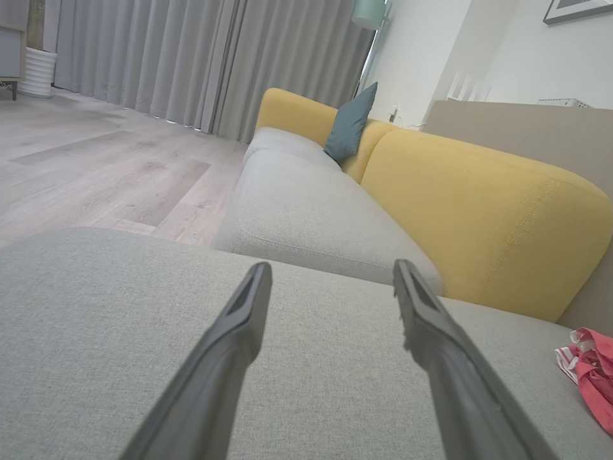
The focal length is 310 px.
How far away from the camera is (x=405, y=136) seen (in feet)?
4.592

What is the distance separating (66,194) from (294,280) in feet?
4.175

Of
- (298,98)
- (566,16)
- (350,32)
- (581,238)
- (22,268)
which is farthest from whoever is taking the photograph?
(350,32)

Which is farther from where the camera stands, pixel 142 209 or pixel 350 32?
pixel 350 32

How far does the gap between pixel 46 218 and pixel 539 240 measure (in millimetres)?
1467

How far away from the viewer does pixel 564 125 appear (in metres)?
0.933

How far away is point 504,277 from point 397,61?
240.7 cm

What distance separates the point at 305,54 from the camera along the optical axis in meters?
3.426

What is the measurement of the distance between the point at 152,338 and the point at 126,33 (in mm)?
3903

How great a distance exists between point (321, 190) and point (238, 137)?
2.864 meters

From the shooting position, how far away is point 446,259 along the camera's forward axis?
838 mm

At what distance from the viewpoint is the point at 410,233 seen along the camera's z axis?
3.476 feet

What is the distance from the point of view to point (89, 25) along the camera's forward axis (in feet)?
10.292

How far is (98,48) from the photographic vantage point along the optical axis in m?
3.216

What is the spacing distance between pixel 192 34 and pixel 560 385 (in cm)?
389.5

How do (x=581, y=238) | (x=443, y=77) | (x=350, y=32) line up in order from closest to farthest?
(x=581, y=238)
(x=443, y=77)
(x=350, y=32)

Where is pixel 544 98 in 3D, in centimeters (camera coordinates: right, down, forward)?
(108.2, -60.5, 133.8)

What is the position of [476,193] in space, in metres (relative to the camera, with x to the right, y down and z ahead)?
(0.452, -0.099, 0.803)

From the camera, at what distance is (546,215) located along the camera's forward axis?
64.2 cm

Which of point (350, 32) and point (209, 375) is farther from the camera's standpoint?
point (350, 32)

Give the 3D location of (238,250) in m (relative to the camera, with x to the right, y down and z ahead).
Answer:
(-0.140, 0.042, 0.659)

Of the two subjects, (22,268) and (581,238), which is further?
(581,238)

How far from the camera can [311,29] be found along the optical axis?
10.992ft
